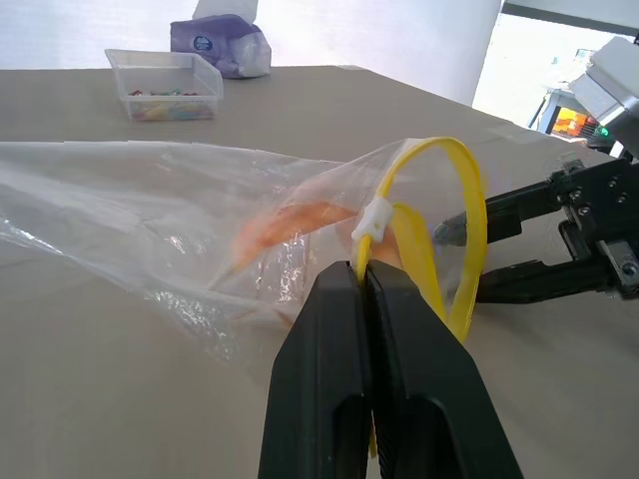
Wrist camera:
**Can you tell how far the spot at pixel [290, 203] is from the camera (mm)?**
Around 154 millimeters.

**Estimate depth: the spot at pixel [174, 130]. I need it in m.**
Roughly 0.364 meters from the viewpoint.

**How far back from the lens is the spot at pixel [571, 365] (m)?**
The spot at pixel [571, 365] sits about 0.191 meters away.

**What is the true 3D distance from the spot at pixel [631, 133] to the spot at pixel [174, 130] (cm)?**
About 33.9 centimeters apart.

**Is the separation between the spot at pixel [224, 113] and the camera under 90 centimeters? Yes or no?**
Yes

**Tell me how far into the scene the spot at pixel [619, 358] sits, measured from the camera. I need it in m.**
I'd say 0.200 meters.

